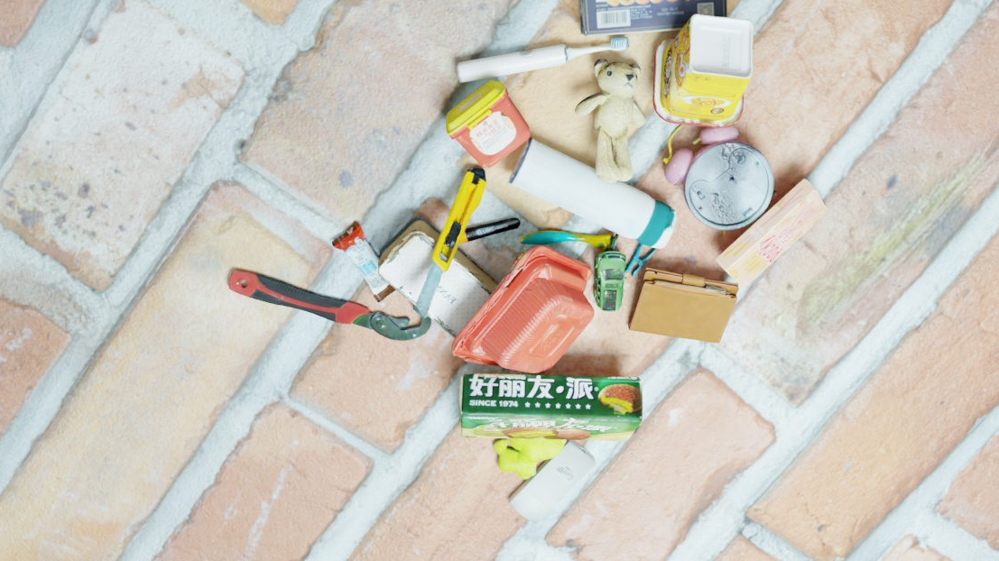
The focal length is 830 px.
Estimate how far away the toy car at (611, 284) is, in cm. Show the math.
Opposite edges: (611, 249), (605, 311)
Real size across the view ≈ 8.4 cm
Size in pixels = √((611 - 605)² + (311 - 249)²) = 62 px
Depth = focal length · real size / size in pixels = 830 · 8.4 / 62 = 112.5 cm
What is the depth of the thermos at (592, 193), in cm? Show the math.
Opposite edges: (518, 160), (671, 233)
Real size across the view ≈ 22.1 cm
Size in pixels = √((671 - 518)² + (233 - 160)²) = 170 px
Depth = focal length · real size / size in pixels = 830 · 22.1 / 170 = 107.9 cm
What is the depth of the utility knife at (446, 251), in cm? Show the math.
Opposite edges: (482, 168), (419, 313)
Real size across the view ≈ 20.0 cm
Size in pixels = √((482 - 419)² + (313 - 168)²) = 158 px
Depth = focal length · real size / size in pixels = 830 · 20.0 / 158 = 105.1 cm
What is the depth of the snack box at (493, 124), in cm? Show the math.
Opposite edges: (448, 135), (507, 91)
Real size across the view ≈ 9.3 cm
Size in pixels = √((507 - 448)² + (135 - 91)²) = 74 px
Depth = focal length · real size / size in pixels = 830 · 9.3 / 74 = 104.3 cm
